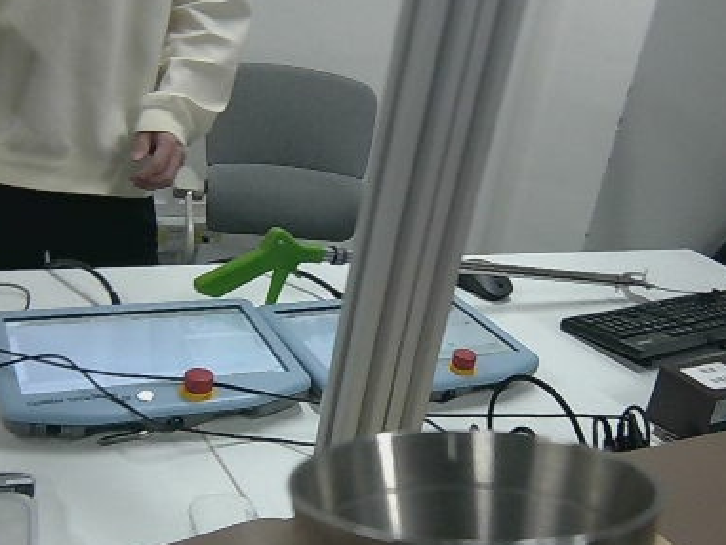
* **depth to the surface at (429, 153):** 19.1 inches
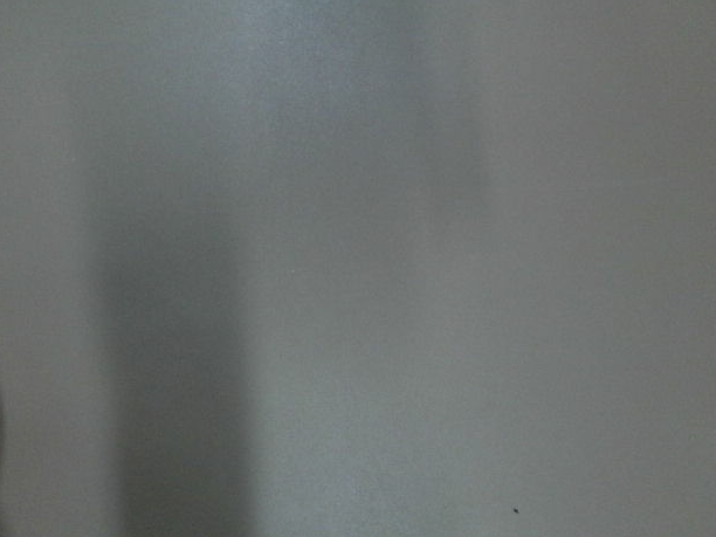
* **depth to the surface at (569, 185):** 15.1 inches
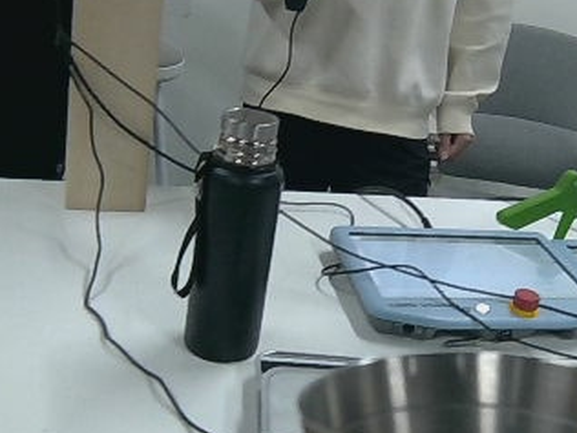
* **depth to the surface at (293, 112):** 56.2 inches
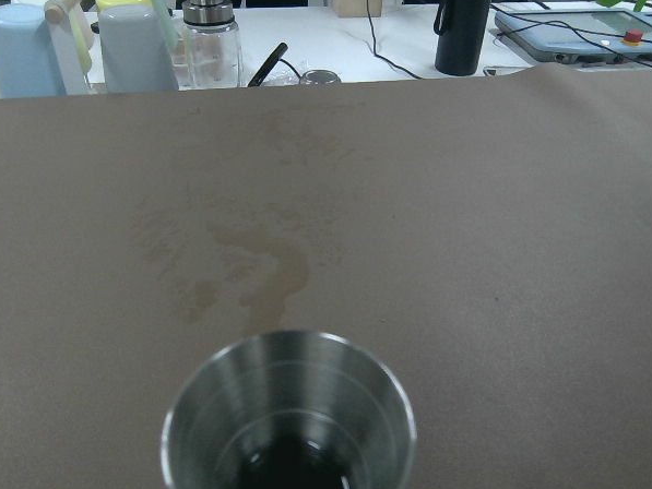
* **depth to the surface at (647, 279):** 12.0 inches
